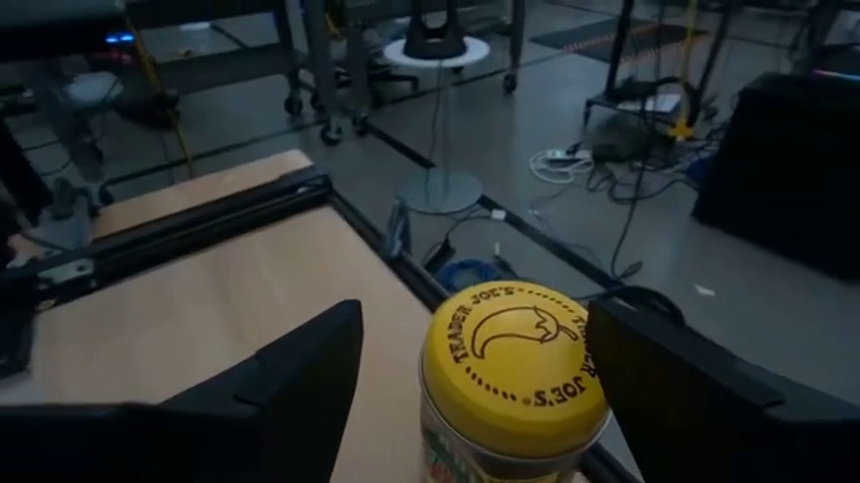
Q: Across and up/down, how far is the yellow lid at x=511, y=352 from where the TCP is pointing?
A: 0.4 inches to the right / 0.4 inches down
